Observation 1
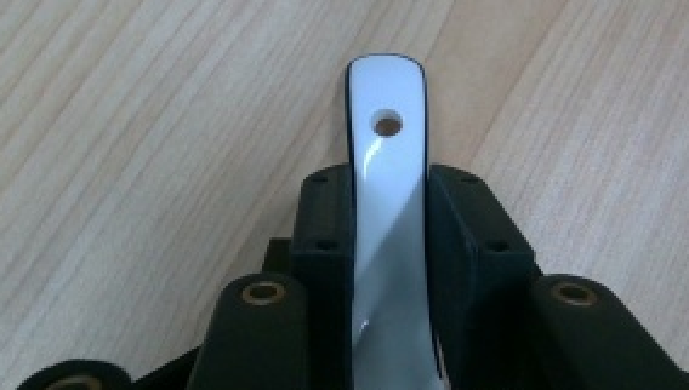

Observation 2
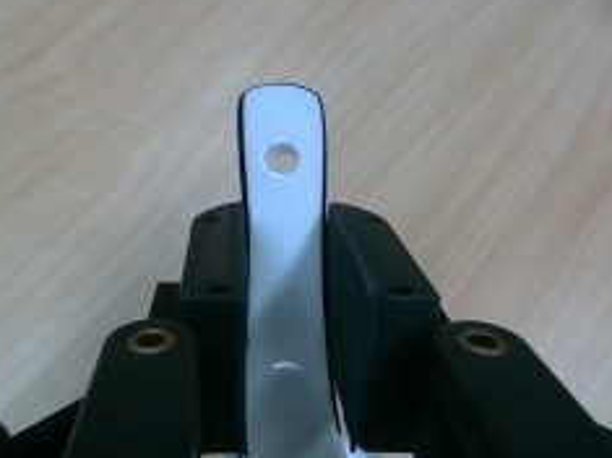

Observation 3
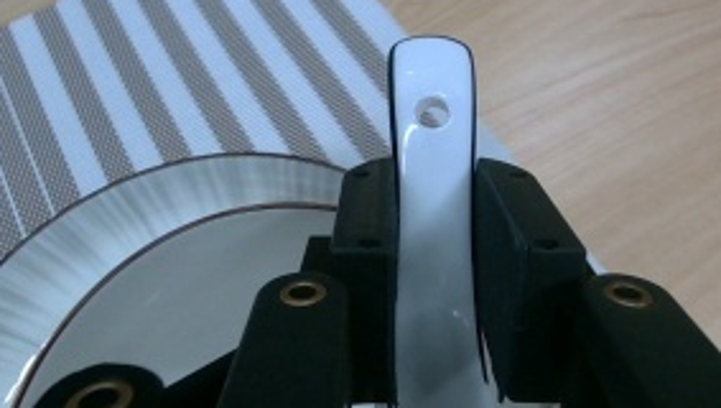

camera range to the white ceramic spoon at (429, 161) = 10.0 cm.
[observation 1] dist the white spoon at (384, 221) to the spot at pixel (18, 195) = 8.1 cm.
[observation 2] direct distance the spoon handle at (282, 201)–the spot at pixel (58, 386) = 11.6 cm.
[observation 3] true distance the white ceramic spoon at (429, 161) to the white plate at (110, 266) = 13.4 cm.
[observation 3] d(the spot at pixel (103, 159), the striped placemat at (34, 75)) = 5.9 cm.
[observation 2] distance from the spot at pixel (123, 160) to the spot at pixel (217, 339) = 14.7 cm.
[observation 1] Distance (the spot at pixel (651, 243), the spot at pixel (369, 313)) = 6.8 cm.
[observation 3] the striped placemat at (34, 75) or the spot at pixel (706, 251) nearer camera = The spot at pixel (706, 251).
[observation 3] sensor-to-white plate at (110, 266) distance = 18.9 cm.
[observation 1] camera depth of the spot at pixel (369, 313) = 9.2 cm.
